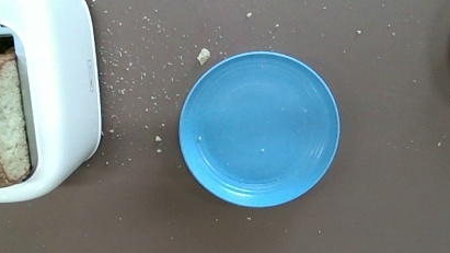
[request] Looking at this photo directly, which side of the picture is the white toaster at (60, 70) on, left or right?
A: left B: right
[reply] A: left
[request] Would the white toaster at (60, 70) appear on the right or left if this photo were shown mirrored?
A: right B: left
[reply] A: right
